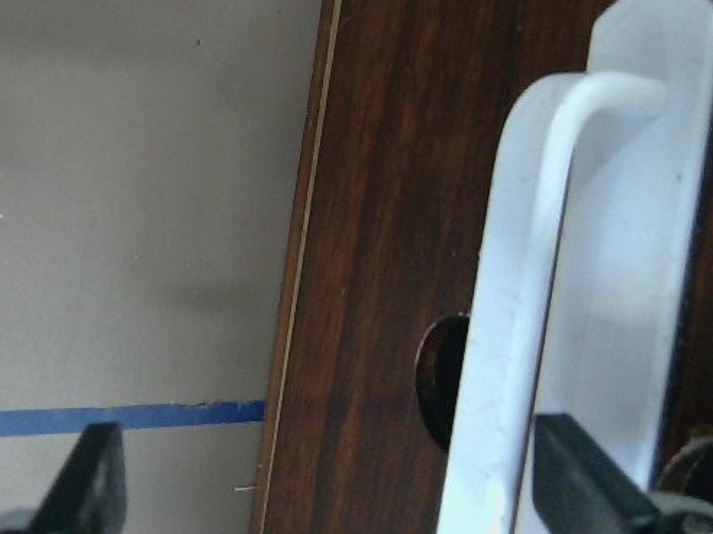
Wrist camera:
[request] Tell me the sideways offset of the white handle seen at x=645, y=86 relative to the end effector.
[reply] 6.2 centimeters to the right
